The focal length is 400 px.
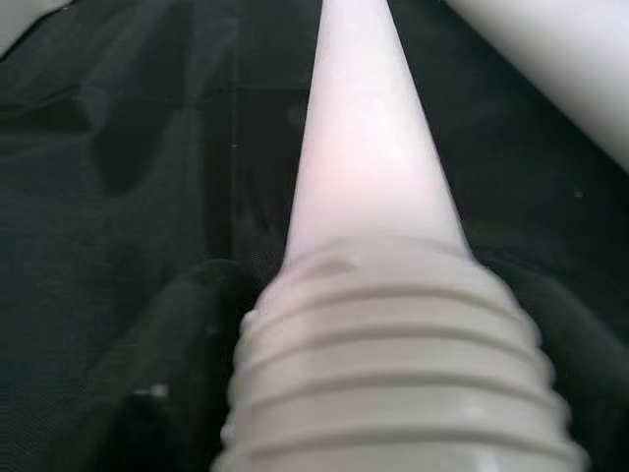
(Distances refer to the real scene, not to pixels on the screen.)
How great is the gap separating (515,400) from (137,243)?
0.11 meters

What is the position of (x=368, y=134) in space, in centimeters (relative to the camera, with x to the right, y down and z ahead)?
(1.3, -2.3, 9.5)

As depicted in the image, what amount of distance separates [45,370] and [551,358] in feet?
0.36

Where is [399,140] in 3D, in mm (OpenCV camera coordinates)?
(20, -22, 94)

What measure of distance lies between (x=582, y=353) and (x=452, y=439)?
0.03 metres

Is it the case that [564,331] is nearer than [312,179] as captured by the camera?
Yes

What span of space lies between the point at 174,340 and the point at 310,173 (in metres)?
0.05

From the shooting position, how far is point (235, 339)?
6.7cm

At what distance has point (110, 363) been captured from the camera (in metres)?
0.06

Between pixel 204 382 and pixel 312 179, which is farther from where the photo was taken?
pixel 312 179

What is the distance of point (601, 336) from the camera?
61 millimetres

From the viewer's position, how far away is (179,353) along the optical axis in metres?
0.06

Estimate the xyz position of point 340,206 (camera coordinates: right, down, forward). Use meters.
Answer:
(0.005, -0.005, 0.080)

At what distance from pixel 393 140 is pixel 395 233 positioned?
3.2 centimetres

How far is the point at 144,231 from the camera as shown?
0.12 m

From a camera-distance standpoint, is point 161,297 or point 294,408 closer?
point 294,408

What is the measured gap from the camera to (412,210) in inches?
2.99

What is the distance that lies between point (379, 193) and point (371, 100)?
39 mm

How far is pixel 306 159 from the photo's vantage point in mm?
104

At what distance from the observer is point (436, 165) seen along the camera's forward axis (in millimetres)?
97

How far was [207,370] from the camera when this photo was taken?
6.2cm
